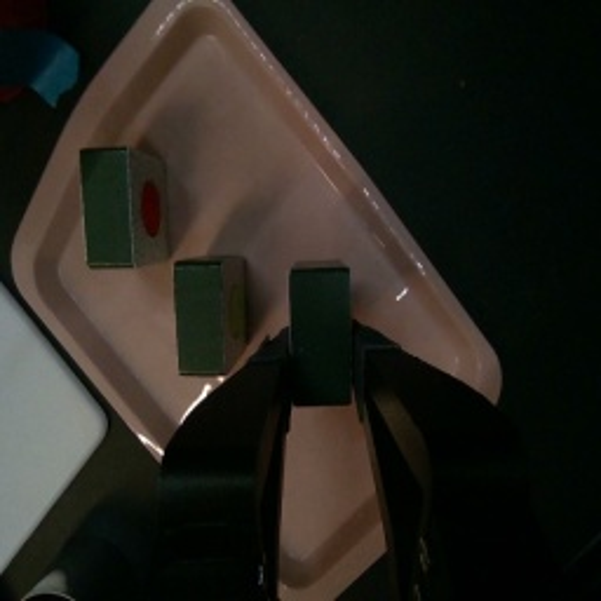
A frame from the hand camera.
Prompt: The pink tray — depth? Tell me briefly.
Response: Looks like 170 mm.

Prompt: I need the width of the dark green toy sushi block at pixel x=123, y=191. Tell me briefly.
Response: The dark green toy sushi block at pixel x=123, y=191: about 34 mm.

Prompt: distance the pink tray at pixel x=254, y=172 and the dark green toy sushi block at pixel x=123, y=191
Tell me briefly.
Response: Straight line: 57 mm.

